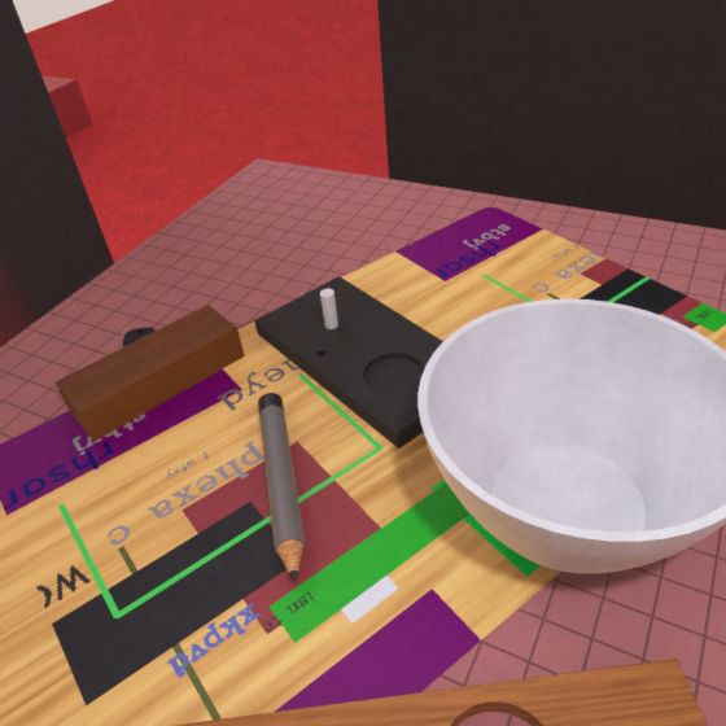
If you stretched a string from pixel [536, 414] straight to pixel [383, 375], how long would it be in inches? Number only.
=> 3.5
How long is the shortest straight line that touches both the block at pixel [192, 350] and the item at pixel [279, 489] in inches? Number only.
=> 1.9
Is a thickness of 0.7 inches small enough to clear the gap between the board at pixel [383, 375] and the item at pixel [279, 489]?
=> Yes
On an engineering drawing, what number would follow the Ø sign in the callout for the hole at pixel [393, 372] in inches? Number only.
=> 1.3
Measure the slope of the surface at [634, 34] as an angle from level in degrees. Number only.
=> 90
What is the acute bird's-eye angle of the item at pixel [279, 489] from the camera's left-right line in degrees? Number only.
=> 79
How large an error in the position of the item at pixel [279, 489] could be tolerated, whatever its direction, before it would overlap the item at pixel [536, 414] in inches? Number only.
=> 2.8
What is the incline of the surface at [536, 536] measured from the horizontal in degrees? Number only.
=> 78
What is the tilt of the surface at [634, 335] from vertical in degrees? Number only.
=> 15
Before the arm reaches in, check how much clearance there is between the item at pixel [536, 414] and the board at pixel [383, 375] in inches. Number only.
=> 1.3
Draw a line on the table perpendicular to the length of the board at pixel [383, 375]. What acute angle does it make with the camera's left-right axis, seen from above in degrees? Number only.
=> 35
